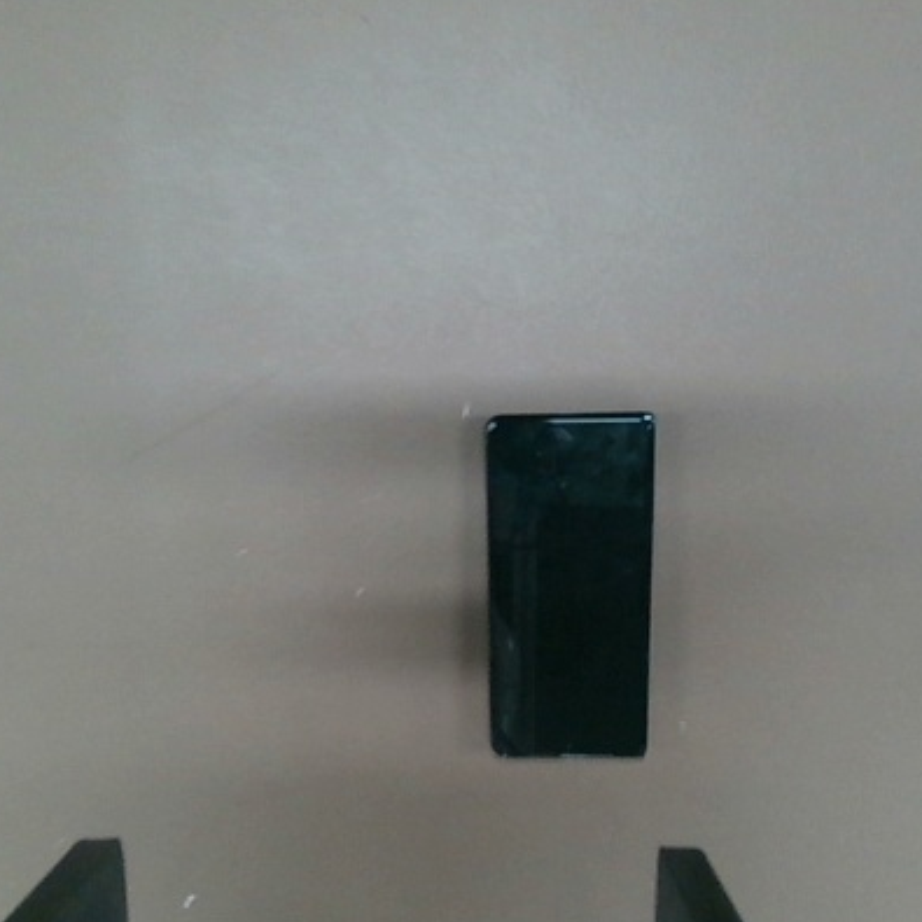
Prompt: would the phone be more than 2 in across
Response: yes

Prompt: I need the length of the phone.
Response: roughly 6.0 in

